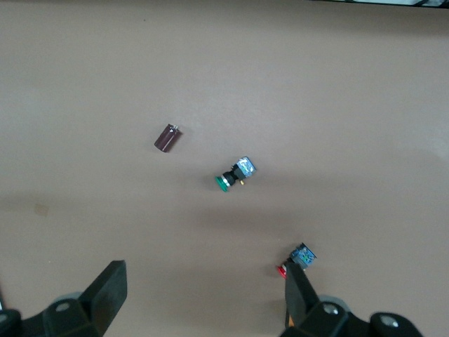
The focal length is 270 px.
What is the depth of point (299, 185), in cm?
55.6
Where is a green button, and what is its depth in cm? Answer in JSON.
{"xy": [234, 174], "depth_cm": 53.2}
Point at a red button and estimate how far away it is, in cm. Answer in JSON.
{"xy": [303, 255], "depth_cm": 54.4}
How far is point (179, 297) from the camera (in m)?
0.592
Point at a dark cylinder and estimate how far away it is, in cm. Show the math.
Pixel: (168, 137)
Edges: (159, 149), (176, 126)
Size in pixels = sqrt((176 - 159)^2 + (149 - 126)^2) = 29 px
Real size ≈ 5.5 cm
Depth = focal length * real size / size in pixels = 270 * 5.5 / 29 = 51.2 cm
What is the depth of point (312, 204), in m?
0.560
